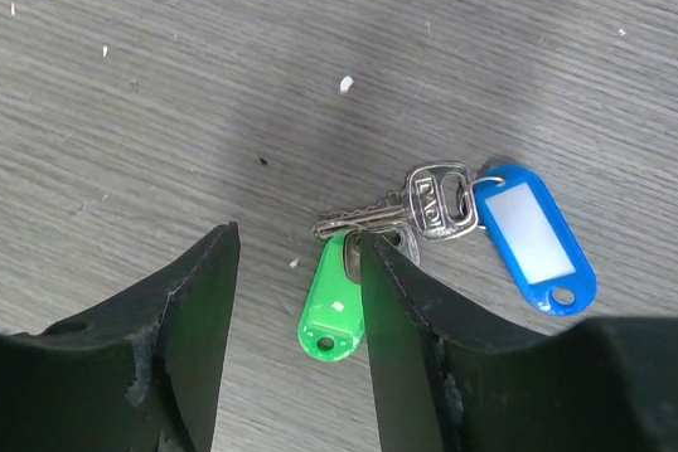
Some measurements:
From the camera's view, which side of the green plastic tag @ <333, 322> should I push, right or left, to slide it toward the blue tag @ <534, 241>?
left
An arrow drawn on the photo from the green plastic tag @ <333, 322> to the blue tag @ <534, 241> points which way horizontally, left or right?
right
